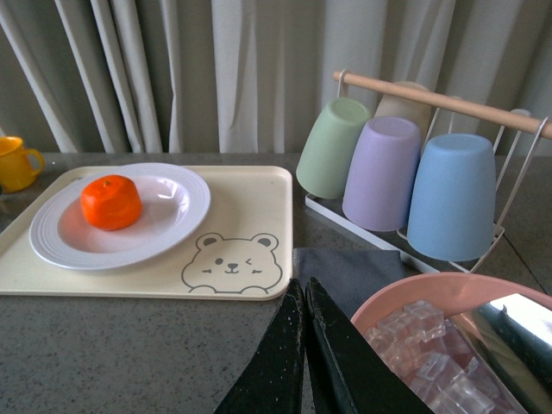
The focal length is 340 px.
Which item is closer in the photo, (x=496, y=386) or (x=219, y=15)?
(x=496, y=386)

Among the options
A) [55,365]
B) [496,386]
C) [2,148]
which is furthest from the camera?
[2,148]

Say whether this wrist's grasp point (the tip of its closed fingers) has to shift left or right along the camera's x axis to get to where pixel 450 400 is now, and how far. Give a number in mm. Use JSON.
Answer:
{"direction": "right", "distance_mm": 103}

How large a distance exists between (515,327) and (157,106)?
583 millimetres

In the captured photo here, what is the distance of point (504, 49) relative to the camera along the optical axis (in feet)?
1.653

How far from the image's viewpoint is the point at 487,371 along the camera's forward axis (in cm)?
23.9

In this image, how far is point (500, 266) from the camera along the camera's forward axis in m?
0.396

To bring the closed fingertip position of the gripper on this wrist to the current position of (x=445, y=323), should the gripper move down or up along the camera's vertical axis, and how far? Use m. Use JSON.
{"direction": "down", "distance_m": 0.061}

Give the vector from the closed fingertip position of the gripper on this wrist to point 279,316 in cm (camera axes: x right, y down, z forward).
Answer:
(-0.7, 0.2, -2.0)

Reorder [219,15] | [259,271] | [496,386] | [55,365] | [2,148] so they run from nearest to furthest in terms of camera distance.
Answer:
[496,386]
[55,365]
[259,271]
[219,15]
[2,148]

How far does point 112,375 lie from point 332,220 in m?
0.305

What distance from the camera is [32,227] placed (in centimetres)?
41.3

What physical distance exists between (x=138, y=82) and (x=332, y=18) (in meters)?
0.319

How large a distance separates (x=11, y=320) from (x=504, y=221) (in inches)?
23.49

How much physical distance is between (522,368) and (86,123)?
711 mm

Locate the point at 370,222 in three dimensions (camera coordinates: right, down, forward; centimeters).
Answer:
(9.9, 1.2, 36.3)

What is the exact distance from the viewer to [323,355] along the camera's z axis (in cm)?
7.6

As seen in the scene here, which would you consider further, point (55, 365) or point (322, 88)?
point (322, 88)

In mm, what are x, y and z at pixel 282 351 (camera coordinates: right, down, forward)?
(1, 28, 69)

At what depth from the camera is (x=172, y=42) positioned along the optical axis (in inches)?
20.20

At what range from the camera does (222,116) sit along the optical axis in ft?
1.920

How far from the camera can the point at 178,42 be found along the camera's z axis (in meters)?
0.518

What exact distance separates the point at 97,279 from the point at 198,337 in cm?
14.7

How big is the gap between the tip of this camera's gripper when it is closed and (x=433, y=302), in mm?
203

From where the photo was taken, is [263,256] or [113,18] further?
[113,18]

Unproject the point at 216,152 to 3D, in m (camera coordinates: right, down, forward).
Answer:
(-0.112, -0.111, 0.649)

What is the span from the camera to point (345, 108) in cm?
37.5
